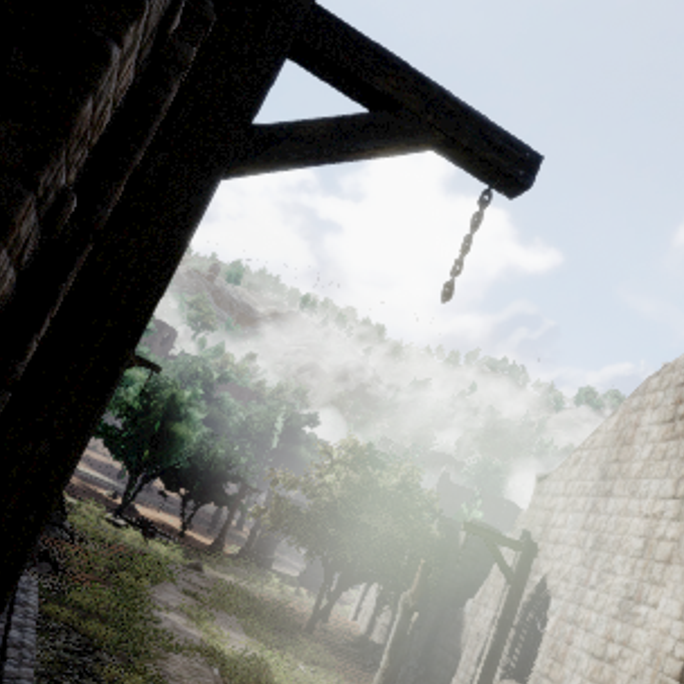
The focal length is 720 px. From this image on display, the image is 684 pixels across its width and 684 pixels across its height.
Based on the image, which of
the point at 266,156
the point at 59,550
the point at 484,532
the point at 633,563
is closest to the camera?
the point at 266,156

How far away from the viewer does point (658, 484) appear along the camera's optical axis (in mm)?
15764

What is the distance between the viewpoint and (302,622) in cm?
3063

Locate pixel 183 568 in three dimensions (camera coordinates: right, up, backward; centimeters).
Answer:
(-691, -1024, -3294)

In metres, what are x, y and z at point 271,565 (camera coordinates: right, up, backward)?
(-4.72, -15.86, -50.78)

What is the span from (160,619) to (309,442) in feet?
180

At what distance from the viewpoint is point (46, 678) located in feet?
38.2

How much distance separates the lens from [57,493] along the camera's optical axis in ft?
8.58

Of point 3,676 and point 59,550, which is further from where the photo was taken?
point 59,550

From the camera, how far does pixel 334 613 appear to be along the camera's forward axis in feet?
129

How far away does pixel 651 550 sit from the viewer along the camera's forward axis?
14.9 metres

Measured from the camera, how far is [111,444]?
43.9m

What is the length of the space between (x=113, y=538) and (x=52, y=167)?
30598 millimetres

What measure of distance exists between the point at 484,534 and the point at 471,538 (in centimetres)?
1353

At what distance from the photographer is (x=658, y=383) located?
17728 millimetres

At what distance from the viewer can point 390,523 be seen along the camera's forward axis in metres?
26.0

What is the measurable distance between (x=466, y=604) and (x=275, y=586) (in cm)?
1760

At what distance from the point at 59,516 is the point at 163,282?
3036 centimetres

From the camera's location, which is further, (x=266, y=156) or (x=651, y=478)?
(x=651, y=478)

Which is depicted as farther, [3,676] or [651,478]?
[651,478]

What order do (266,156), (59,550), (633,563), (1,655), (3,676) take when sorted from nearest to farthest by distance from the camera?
(266,156)
(3,676)
(1,655)
(633,563)
(59,550)

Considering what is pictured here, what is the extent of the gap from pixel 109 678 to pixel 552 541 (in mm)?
12453

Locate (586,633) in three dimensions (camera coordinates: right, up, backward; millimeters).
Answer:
(5764, -6894, -16039)
